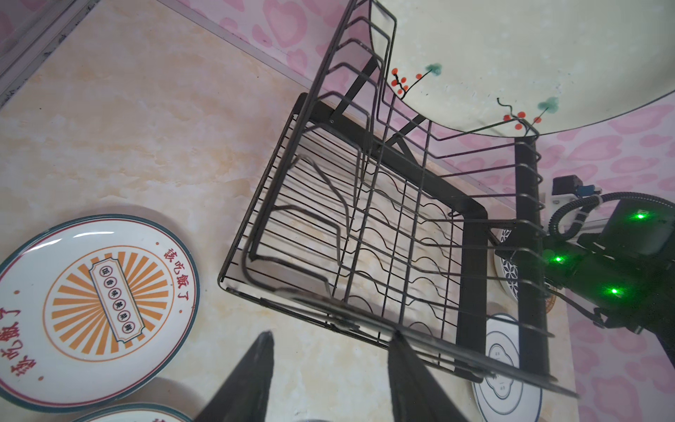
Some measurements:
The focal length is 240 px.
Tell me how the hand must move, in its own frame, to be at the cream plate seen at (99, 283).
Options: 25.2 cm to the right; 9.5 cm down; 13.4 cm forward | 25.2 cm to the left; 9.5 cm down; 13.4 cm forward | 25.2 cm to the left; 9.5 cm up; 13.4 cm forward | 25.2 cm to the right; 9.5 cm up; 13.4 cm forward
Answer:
25.2 cm to the left; 9.5 cm down; 13.4 cm forward
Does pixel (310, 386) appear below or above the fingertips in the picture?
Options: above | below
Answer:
below
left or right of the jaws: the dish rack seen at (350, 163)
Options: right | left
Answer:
right
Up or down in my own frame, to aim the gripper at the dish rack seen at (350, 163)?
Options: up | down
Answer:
down
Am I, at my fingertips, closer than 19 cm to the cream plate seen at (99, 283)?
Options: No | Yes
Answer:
No
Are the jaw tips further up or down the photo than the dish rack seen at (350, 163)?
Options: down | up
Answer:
down
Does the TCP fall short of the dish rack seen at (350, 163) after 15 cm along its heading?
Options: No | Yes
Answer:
Yes
